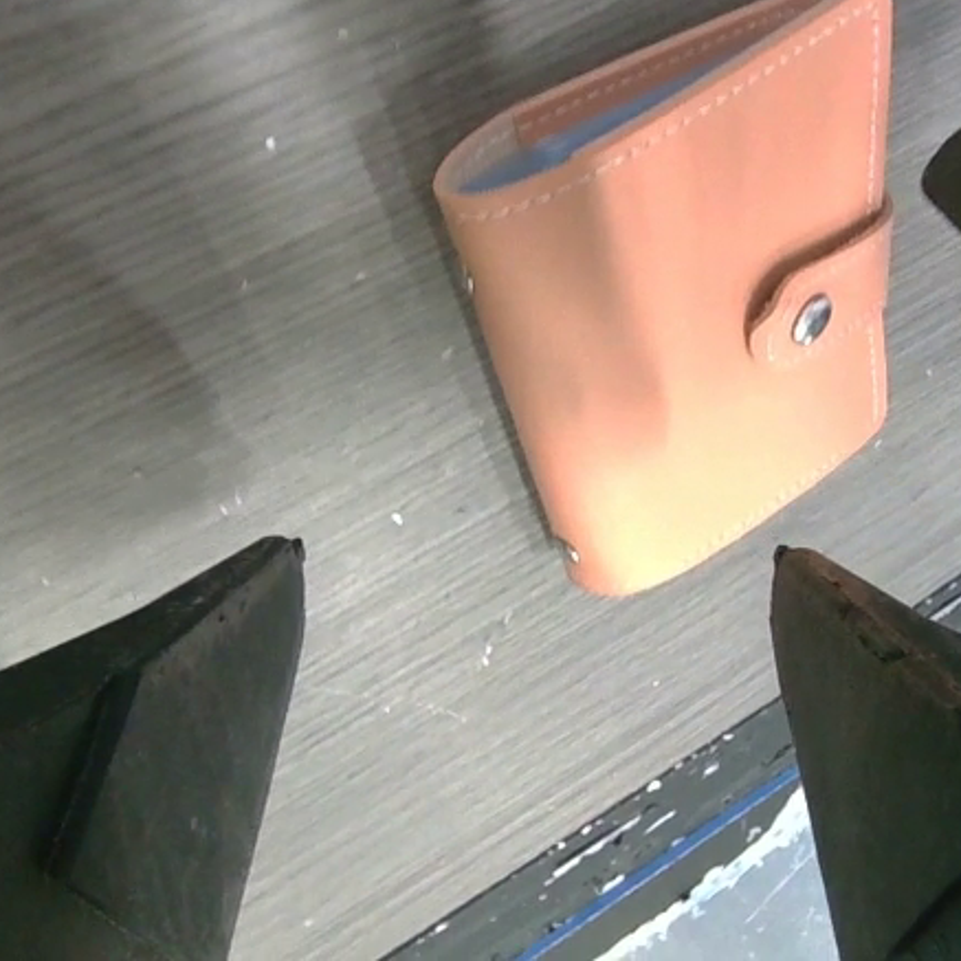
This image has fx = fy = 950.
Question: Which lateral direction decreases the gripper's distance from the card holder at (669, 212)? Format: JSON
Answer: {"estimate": "right"}

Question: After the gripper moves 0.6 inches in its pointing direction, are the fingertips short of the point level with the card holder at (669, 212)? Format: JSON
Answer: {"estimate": true}

